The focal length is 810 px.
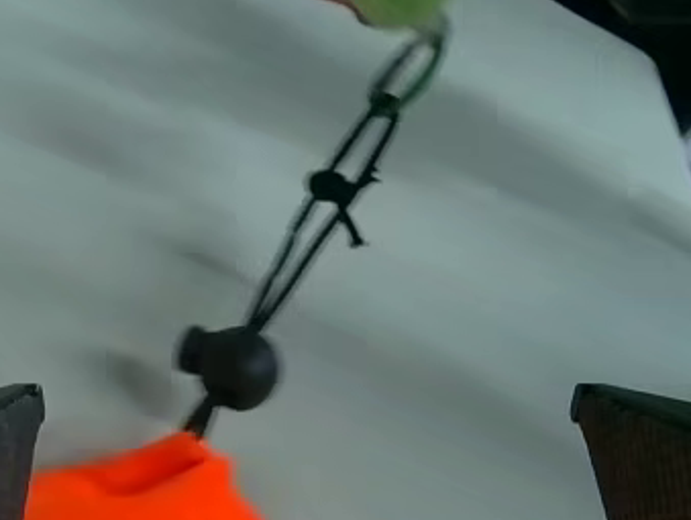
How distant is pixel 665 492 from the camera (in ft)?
0.277

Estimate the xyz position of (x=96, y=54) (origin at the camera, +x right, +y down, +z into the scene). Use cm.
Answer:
(-8.1, -6.7, 26.1)

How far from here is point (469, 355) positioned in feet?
0.769

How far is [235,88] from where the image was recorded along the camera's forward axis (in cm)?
28.7

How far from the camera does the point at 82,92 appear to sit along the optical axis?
24.0 cm

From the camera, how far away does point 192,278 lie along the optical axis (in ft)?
0.660

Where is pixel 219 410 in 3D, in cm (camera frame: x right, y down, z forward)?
(-2.7, 3.3, 17.0)

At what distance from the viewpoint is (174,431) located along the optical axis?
0.162 m

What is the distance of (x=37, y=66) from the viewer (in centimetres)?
24.0

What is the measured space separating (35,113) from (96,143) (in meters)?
0.019

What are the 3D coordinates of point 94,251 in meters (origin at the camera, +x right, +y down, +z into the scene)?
(-0.061, -0.002, 0.192)

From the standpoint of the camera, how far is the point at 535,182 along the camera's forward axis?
1.175 ft

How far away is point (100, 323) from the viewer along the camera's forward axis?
0.577 ft
